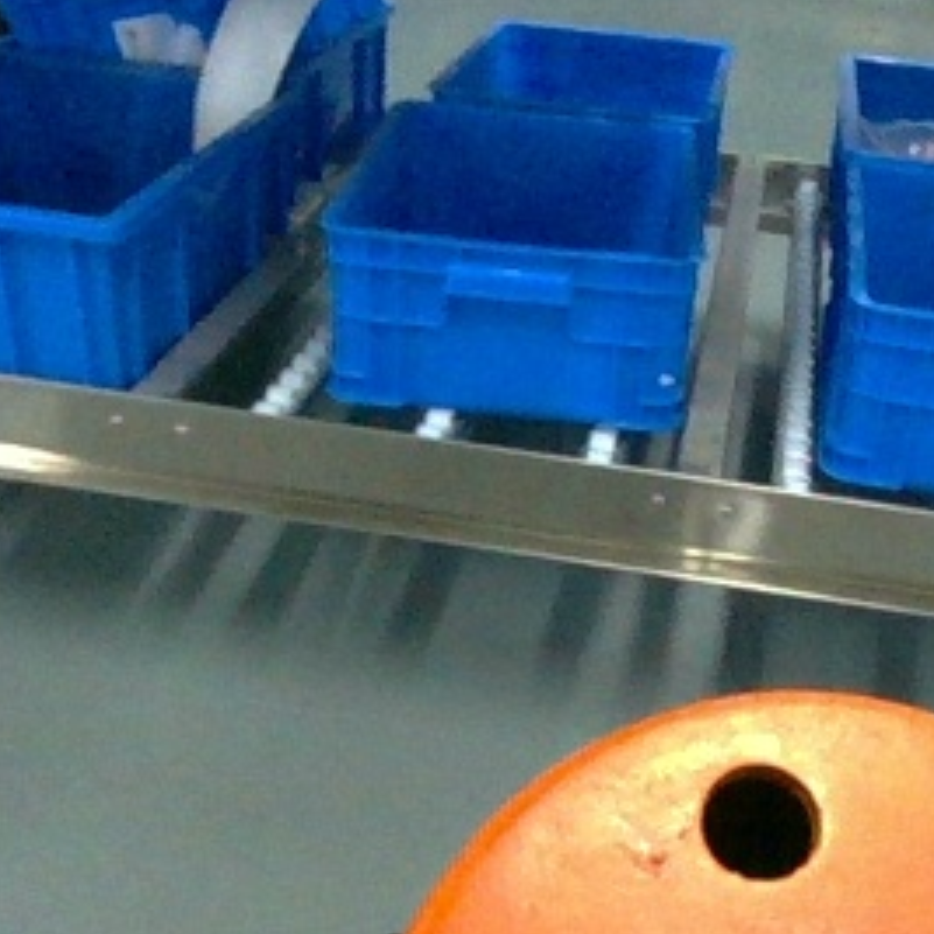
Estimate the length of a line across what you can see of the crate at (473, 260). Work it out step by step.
Physical span ≈ 30.6 cm
Endpoints: (331, 247), (697, 281)
Apparent span = √((697 − 331)² + (281 − 247)²) = 368 px
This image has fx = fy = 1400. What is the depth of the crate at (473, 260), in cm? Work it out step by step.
Depth = focal length × physical span / apparent span = 1400 × 30.6 / 368 = 116.4 cm
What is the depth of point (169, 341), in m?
1.283
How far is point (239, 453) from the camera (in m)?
1.202
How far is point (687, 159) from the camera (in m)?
1.441
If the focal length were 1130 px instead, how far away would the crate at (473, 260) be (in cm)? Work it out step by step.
Depth = focal length × physical span / apparent span = 1130 × 30.6 / 368 = 94.0 cm
